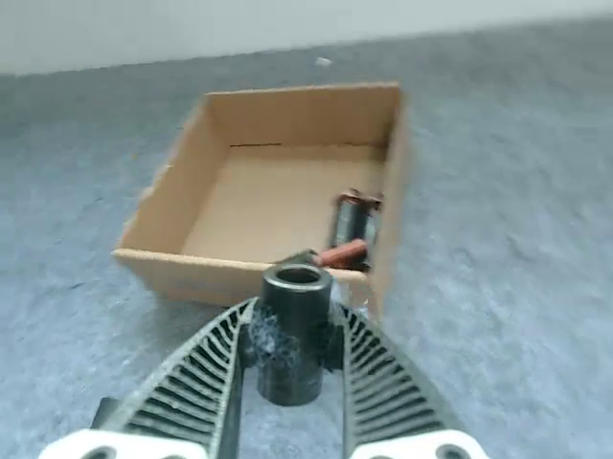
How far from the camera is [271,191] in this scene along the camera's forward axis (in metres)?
0.323

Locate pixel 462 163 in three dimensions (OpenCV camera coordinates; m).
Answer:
(0.100, -0.045, 0.298)

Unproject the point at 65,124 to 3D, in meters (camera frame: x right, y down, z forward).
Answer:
(-0.272, -0.114, 0.469)

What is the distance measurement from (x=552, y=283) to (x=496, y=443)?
0.089m

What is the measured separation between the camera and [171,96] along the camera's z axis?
45.2cm

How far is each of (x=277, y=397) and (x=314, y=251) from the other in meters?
0.171

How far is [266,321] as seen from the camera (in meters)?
0.107

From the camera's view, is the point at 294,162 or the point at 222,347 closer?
the point at 222,347

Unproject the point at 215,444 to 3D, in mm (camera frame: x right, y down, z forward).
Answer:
(-17, 36, 74)

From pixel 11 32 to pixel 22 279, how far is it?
14.85 inches

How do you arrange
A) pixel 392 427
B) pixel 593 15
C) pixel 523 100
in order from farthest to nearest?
1. pixel 593 15
2. pixel 523 100
3. pixel 392 427

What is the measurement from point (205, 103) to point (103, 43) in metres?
0.270

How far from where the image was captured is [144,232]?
0.902 feet

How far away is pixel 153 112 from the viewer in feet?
1.444

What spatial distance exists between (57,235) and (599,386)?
381 millimetres

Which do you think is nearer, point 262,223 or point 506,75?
point 262,223

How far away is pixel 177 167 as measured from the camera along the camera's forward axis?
303mm

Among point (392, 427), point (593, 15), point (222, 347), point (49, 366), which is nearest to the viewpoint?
point (392, 427)

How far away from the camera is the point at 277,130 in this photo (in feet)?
1.117

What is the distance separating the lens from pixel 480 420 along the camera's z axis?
199 mm

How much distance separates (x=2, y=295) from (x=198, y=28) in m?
0.317

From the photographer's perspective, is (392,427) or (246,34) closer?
(392,427)

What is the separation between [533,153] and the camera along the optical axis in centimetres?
28.8
